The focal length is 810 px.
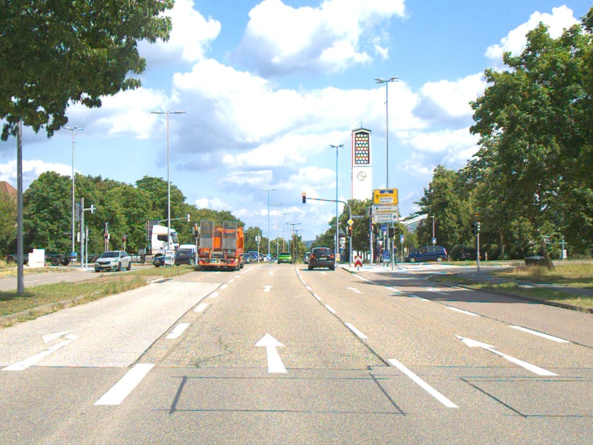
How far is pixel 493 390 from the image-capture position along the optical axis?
920 cm

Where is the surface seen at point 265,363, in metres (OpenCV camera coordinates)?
(-0.43, 1.85, 11.02)

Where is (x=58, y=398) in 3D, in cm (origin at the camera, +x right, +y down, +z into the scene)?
(-247, 174, 823)

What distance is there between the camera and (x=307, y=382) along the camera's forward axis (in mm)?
9398

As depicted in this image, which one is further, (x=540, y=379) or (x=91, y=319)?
(x=91, y=319)

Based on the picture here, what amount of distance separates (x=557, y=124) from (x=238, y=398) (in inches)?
1211

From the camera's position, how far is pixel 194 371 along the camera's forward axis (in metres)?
10.2

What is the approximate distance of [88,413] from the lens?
7.38m

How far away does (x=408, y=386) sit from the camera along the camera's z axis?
9353 mm

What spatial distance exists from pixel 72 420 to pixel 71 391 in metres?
1.64

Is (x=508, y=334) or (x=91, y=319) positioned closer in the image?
(x=508, y=334)

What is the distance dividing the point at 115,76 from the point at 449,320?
394 inches

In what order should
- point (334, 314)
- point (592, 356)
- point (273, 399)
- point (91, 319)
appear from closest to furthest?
point (273, 399)
point (592, 356)
point (91, 319)
point (334, 314)

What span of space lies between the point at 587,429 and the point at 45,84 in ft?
43.4

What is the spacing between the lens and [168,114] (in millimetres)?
54613

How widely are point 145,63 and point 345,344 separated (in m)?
11.5

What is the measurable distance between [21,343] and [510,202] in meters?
36.1

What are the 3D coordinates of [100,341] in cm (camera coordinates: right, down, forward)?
(-330, 191, 1342)

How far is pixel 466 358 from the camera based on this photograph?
38.6 feet

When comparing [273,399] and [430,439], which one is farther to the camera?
[273,399]

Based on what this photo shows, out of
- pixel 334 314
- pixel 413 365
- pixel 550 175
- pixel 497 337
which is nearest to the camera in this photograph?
pixel 413 365

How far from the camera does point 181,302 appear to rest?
23.4 m

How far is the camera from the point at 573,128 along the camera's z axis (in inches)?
1349
